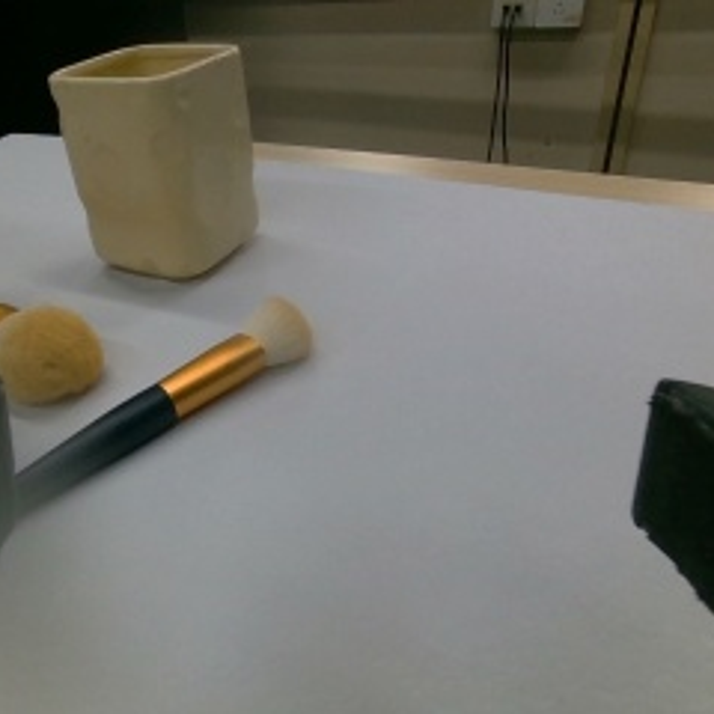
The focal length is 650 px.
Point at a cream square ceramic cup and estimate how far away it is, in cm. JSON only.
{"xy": [153, 96], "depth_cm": 29.7}
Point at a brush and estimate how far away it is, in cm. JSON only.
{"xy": [272, 343], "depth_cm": 27.4}
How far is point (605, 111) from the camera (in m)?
1.303
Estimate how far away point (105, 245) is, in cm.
36.4
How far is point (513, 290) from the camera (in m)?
0.313
